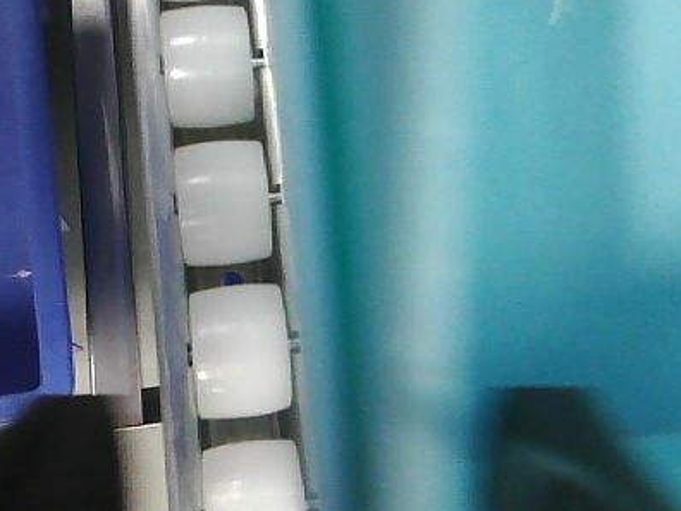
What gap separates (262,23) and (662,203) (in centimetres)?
11.0

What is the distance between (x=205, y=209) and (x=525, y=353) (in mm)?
87

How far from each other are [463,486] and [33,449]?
0.053 meters

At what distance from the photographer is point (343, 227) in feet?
0.579

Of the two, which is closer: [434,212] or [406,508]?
[406,508]

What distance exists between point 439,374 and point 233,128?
0.280 feet

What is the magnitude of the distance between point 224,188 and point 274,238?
0.060 feet

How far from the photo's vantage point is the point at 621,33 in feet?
0.668

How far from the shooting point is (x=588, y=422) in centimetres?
9.9

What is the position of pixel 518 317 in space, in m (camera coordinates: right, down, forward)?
(0.042, 0.014, 0.204)

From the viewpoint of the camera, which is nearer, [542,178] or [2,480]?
[2,480]

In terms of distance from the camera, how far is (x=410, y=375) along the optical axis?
0.557 feet

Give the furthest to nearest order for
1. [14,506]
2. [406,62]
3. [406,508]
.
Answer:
[406,62]
[406,508]
[14,506]

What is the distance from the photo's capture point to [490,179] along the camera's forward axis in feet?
0.663

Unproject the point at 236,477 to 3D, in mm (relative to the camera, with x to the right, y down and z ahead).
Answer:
(-25, 54, 209)

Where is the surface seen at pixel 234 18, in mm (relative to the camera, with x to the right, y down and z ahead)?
(-29, -64, 226)

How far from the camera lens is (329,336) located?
6.71 inches

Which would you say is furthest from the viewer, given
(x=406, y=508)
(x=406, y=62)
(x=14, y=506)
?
(x=406, y=62)

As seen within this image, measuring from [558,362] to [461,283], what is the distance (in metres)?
0.031

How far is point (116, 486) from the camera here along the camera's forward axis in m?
0.109

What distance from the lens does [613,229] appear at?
205mm

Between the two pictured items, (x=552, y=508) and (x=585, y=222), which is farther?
(x=585, y=222)

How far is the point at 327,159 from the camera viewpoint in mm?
177
